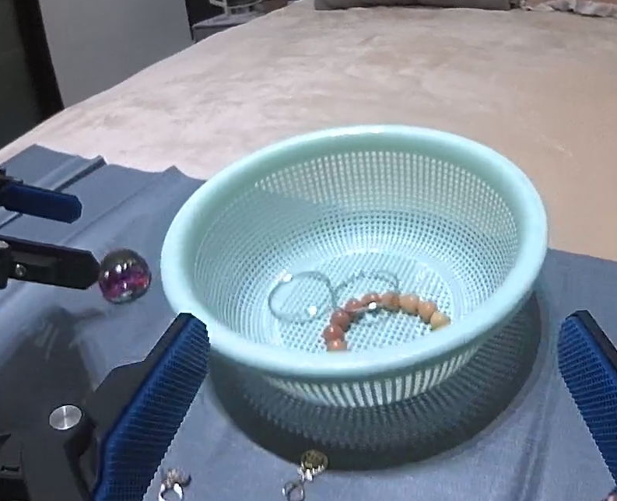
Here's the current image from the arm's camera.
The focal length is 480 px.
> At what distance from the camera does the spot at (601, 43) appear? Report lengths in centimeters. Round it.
70
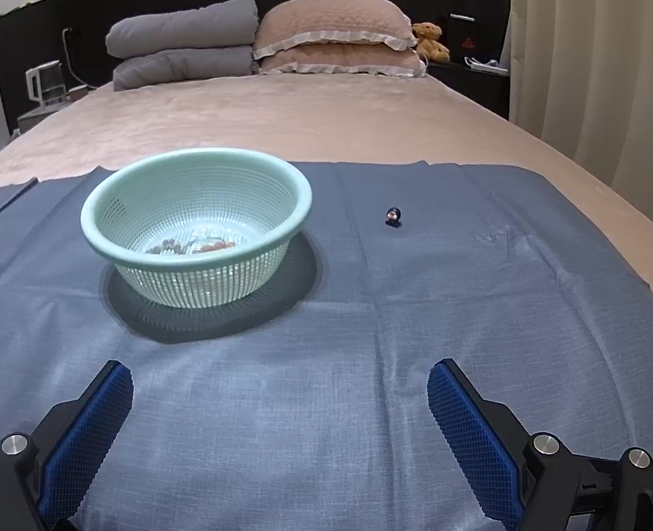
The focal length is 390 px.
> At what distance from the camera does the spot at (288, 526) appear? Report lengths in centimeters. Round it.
17
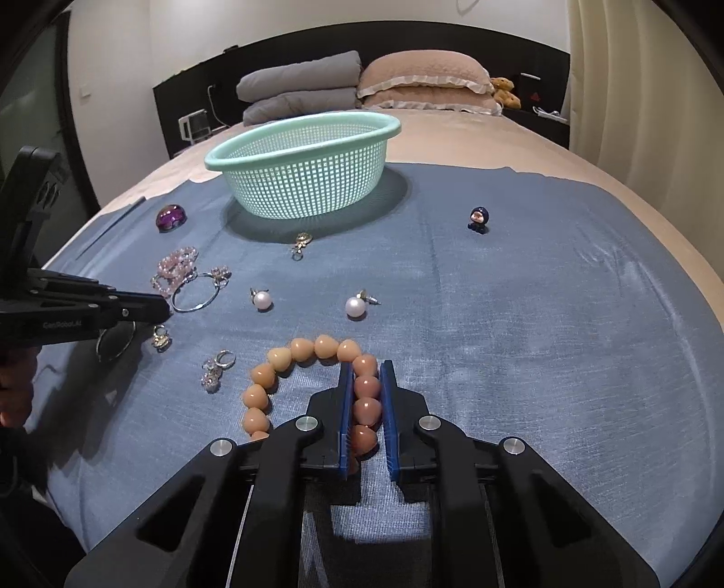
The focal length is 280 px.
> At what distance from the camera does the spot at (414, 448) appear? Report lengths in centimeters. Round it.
7
